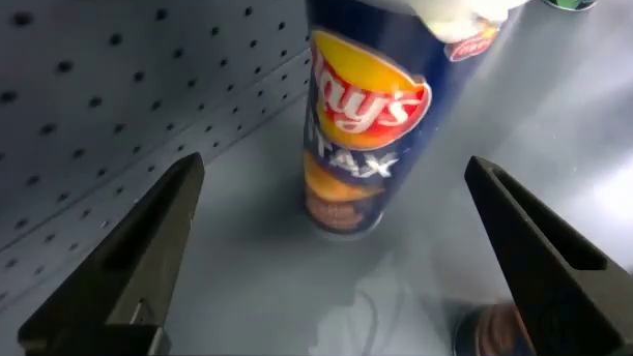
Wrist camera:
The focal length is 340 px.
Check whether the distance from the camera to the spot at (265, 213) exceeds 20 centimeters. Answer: Yes
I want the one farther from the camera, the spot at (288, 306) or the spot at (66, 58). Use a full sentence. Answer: Of the spot at (288, 306) and the spot at (66, 58), the one sitting further away is the spot at (288, 306).
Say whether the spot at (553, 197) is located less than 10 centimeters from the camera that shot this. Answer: No
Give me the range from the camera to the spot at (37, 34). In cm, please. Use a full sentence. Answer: The spot at (37, 34) has a depth from the camera of 13.4 centimeters.
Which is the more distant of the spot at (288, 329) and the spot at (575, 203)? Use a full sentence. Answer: Of the two, the spot at (288, 329) and the spot at (575, 203), the farther is the spot at (575, 203).
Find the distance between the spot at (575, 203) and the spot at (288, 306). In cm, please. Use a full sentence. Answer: Measured point to point, the spot at (575, 203) and the spot at (288, 306) are 23.9 centimeters apart.
